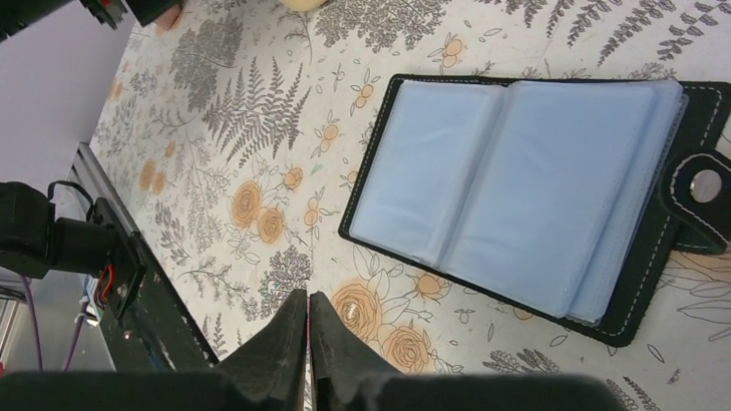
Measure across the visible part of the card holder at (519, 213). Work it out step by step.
True size ≈ 15.9 cm
Opposite edges: (384, 100), (679, 219)
Apparent size = √((679 − 384)² + (219 − 100)²) = 318 px
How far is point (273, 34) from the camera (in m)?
0.374
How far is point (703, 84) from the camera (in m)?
0.159
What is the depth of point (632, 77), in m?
0.178
